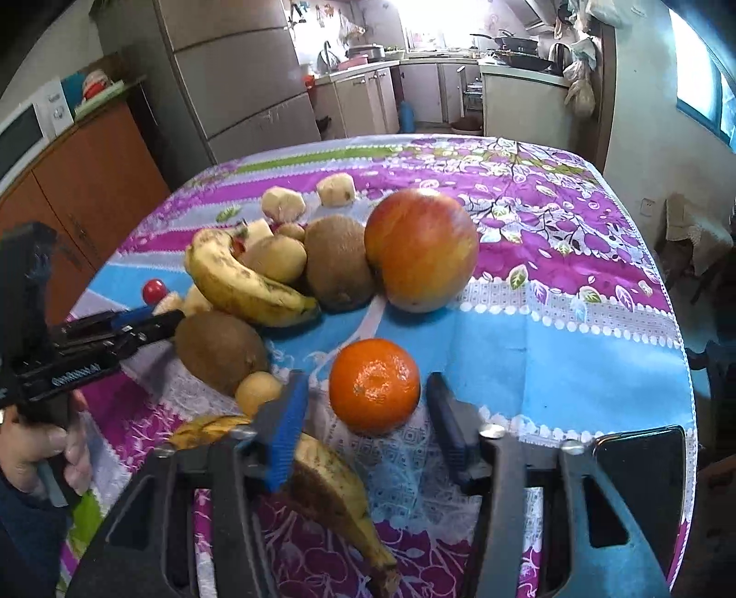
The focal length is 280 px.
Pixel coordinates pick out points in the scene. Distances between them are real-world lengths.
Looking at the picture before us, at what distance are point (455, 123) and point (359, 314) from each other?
2.758 meters

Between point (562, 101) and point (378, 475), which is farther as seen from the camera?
point (562, 101)

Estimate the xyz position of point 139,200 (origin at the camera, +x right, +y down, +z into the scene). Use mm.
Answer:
(-799, -372, 697)

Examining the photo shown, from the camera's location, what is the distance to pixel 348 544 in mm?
90

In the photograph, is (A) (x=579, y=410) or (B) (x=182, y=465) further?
(A) (x=579, y=410)

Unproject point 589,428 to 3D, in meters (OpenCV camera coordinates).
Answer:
(0.109, 0.060, 0.097)

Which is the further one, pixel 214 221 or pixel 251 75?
pixel 251 75

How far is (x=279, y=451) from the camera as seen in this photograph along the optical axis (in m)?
0.075

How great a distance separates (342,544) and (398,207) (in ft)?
0.532

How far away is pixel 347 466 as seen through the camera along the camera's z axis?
99 mm

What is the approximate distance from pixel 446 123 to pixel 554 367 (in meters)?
2.906

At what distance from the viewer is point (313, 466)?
3.69 inches

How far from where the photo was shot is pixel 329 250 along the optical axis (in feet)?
0.530

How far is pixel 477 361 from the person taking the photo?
0.443 feet

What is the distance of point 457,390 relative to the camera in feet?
0.422

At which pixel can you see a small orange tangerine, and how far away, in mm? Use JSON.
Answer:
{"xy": [375, 385], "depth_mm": 106}

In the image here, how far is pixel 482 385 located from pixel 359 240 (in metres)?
0.106

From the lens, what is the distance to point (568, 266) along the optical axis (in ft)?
0.535
